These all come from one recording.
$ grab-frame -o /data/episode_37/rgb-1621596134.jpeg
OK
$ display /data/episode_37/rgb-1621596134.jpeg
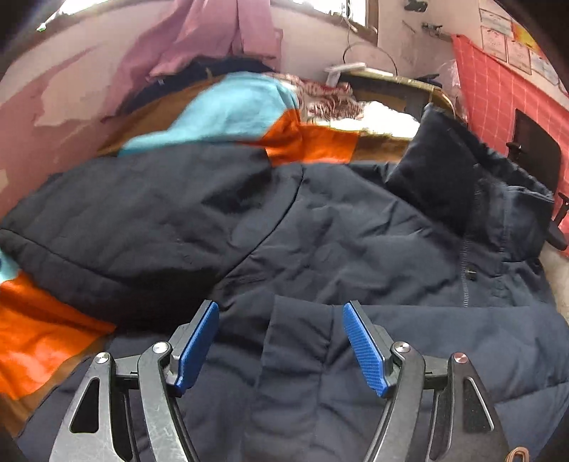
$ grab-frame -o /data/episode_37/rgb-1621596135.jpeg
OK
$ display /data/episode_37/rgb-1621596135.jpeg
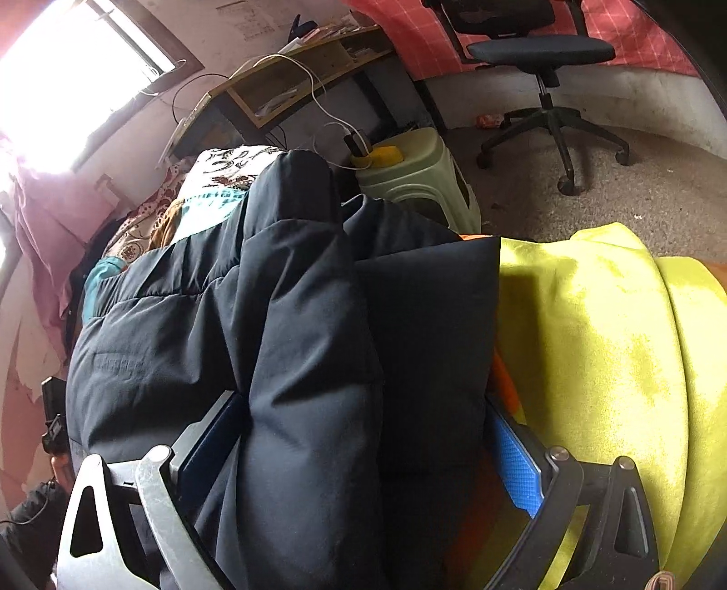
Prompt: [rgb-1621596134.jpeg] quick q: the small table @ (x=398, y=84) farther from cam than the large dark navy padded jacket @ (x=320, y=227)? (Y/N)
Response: Y.

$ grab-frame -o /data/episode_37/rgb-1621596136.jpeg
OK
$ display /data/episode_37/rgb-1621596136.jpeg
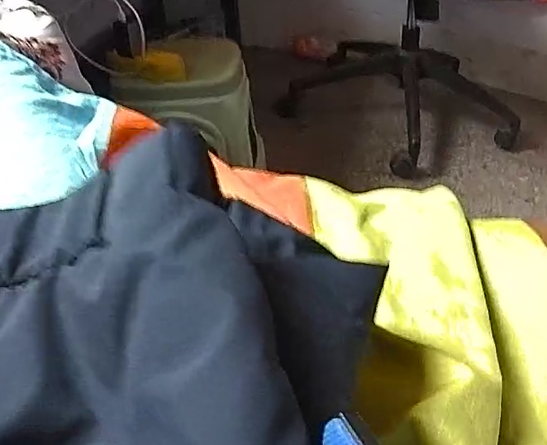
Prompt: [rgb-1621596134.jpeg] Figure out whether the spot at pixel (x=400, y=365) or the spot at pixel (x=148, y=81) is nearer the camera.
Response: spot at pixel (x=400, y=365)

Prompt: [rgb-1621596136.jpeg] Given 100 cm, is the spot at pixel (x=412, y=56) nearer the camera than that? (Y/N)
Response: N.

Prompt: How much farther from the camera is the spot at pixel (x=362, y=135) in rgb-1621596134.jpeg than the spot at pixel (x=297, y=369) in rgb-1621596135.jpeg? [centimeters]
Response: 22.2

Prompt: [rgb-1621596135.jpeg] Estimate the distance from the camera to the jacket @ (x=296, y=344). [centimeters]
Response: 8.4

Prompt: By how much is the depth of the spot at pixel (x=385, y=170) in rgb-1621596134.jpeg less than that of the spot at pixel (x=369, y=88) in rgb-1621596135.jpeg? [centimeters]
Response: 95.5

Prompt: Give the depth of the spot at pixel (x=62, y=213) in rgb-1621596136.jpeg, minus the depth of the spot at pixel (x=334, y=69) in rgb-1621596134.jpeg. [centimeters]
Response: -32.0

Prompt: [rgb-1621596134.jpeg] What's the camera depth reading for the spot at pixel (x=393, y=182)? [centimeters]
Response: 19.7

